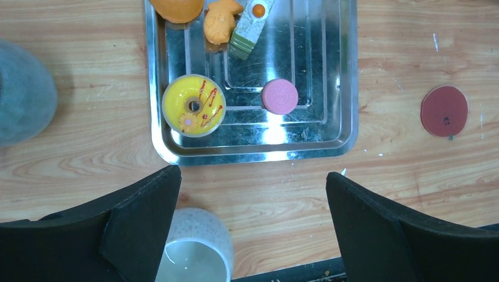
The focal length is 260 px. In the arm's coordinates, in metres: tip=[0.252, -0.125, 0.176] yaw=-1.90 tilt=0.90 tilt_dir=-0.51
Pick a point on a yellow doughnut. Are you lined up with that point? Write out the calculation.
Yellow doughnut: at (193, 96)
Going straight down, the gripper lands at: (225, 159)
Error right in the image ≈ -0.038 m
Error up in the image ≈ 0.068 m
Image right, in the arm's axes = (cos(yaw), sin(yaw)) = (cos(-1.90), sin(-1.90)) = (-0.323, -0.946)
Image up, in the arm's axes = (-sin(yaw), cos(yaw)) = (0.946, -0.323)
Move = error right · image right + error up · image up = -0.038 · (-0.323, -0.946) + 0.068 · (0.946, -0.323) = (0.077, 0.014) m
New position = tip + move = (0.252, -0.125) + (0.077, 0.014) = (0.329, -0.111) m
Distance to move = √(0.077² + 0.014²) = 0.078 m
Lined up (within 0.02 m)? 0.078 ≥ 0.02, so no
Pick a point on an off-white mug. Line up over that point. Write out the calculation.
Off-white mug: at (198, 254)
Going straight down, the gripper lands at: (225, 159)
Error right in the image ≈ -0.029 m
Error up in the image ≈ -0.112 m
Image right, in the arm's axes = (cos(yaw), sin(yaw)) = (cos(-1.90), sin(-1.90)) = (-0.323, -0.946)
Image up, in the arm's axes = (-sin(yaw), cos(yaw)) = (0.946, -0.323)
Move = error right · image right + error up · image up = -0.029 · (-0.323, -0.946) + (-0.112) · (0.946, -0.323) = (-0.097, 0.064) m
New position = tip + move = (0.252, -0.125) + (-0.097, 0.064) = (0.155, -0.061) m
Distance to move = √((-0.097)² + 0.064²) = 0.116 m
Lined up already (within 0.02 m)? 0.116 ≥ 0.02, so no
